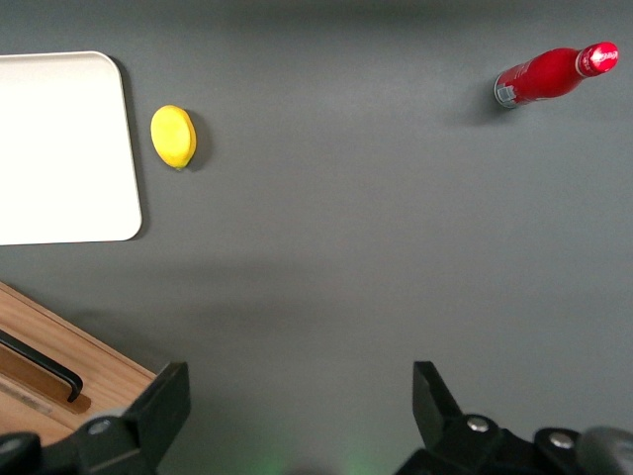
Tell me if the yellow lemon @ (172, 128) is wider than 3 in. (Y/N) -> N.
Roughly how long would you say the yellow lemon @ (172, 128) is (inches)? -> 3.3 in.
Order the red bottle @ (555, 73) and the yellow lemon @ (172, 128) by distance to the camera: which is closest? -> The red bottle.
